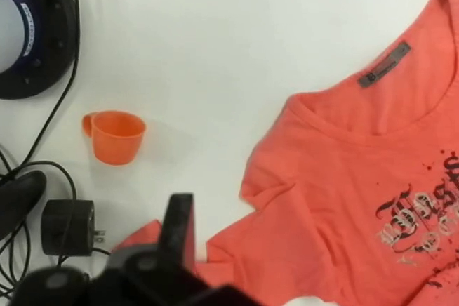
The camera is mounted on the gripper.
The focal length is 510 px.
What's the actual width across the orange cup (centimetres)? Digits only.
5

Seen from the camera, which is farther off, the orange cup or the sleeve?
sleeve

